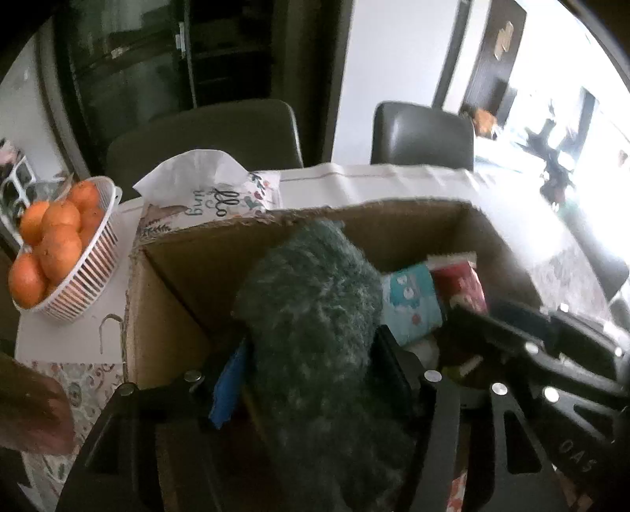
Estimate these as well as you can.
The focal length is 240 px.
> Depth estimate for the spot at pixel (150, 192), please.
The camera is separated from the spot at pixel (150, 192) by 222 millimetres.
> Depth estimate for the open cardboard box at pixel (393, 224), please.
The camera is separated from the open cardboard box at pixel (393, 224) by 154 millimetres.
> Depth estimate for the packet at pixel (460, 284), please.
The camera is separated from the packet at pixel (460, 284) by 107 millimetres.
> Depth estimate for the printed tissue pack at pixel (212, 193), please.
The camera is separated from the printed tissue pack at pixel (212, 193) by 258 millimetres.
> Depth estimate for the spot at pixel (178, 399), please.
The camera is separated from the spot at pixel (178, 399) by 61 millimetres.
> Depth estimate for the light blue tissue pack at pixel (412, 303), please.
The camera is separated from the light blue tissue pack at pixel (412, 303) by 160 millimetres.
